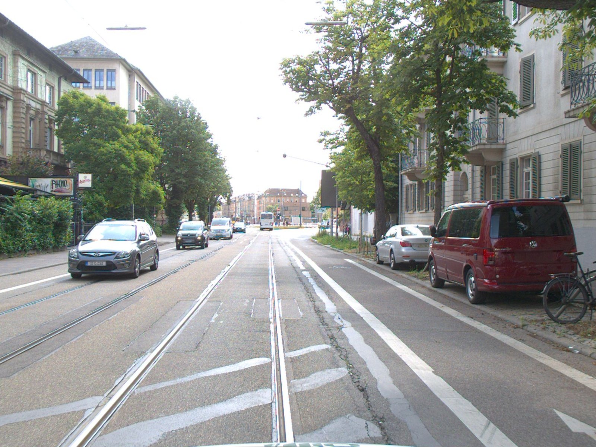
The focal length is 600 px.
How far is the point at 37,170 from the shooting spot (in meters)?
34.6

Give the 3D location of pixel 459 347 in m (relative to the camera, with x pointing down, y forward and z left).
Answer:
(1.51, 7.76, -2.07)

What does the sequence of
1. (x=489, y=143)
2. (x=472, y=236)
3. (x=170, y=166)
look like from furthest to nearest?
(x=170, y=166) → (x=489, y=143) → (x=472, y=236)

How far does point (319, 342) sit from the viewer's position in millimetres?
7694

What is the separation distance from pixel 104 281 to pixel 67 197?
2131 centimetres

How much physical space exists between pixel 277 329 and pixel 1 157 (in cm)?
3445

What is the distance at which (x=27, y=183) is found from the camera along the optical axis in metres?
34.5

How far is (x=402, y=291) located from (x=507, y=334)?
207 inches

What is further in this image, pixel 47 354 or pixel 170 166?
pixel 170 166

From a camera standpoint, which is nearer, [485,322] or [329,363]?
[329,363]

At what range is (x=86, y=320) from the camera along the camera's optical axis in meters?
9.15

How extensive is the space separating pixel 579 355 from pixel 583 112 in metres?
3.41

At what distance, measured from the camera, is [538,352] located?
296 inches

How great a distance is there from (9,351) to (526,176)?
20.0 metres

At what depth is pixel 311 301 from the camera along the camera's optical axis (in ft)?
38.6

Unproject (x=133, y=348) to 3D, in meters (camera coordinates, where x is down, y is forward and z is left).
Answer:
(1.42, 7.14, 1.97)

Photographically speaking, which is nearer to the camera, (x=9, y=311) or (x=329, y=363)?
(x=329, y=363)

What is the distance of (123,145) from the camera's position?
40.4m

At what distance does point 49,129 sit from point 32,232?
69.9ft

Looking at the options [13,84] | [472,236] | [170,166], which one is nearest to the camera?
[472,236]

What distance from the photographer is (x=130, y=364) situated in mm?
6444

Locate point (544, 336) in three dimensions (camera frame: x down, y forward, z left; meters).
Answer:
(1.56, 8.80, -3.56)

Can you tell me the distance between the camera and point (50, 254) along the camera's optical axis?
2870cm
